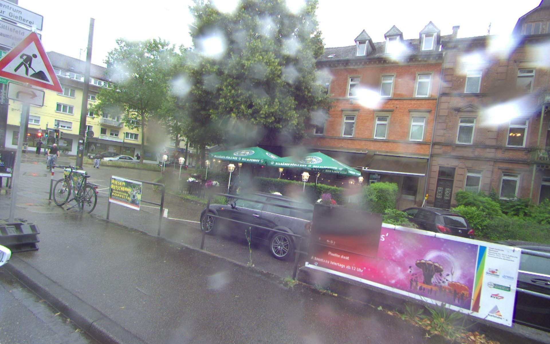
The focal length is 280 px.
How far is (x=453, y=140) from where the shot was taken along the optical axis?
843 inches

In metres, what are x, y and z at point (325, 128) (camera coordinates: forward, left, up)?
(26.46, -4.61, 4.62)

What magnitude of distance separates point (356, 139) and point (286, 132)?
747 centimetres

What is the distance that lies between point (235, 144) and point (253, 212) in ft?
81.0

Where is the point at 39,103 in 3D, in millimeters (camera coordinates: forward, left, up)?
(4074, 3406, 1057)

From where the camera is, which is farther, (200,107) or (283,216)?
(200,107)

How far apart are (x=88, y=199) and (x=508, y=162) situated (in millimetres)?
24671

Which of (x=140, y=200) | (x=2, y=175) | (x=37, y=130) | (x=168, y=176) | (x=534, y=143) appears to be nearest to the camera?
(x=140, y=200)

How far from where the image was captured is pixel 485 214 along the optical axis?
1500cm

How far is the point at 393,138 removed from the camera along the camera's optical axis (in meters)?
23.6

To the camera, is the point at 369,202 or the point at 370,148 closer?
the point at 369,202

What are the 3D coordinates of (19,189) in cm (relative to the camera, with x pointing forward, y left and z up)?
(992, 900, -34)

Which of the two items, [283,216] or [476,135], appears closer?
[283,216]

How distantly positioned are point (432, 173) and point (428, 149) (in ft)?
6.06

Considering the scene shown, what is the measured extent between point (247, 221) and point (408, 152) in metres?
19.8

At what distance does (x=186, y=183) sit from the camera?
59.3ft

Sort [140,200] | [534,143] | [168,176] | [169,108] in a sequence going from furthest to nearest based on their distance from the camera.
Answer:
[169,108] > [534,143] > [168,176] > [140,200]

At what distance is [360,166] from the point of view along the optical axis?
72.1ft

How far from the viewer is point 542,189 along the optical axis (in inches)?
771

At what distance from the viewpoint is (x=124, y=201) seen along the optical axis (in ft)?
21.4

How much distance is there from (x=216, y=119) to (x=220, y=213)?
12005 mm

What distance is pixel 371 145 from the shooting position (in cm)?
2440

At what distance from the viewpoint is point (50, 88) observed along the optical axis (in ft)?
13.6
